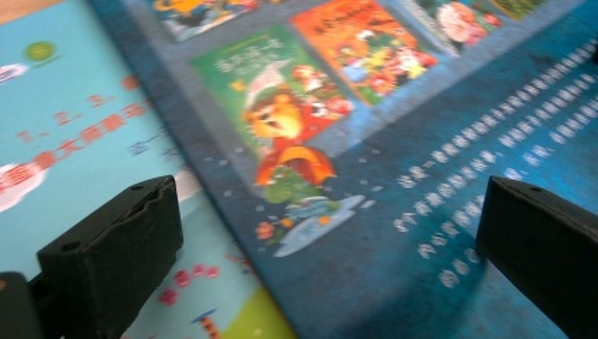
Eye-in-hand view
For the surface at (x=490, y=26) versus the surface at (x=171, y=201), the deeper object is the surface at (x=490, y=26).
How much farther the surface at (x=69, y=17) is than the surface at (x=43, y=201) from the camera: 3.2 centimeters.
Of the surface at (x=426, y=134) and the surface at (x=405, y=41), nearest the camera position is the surface at (x=426, y=134).
A string stretched from the surface at (x=426, y=134) to the surface at (x=44, y=229) would measure 12.2 centimeters.
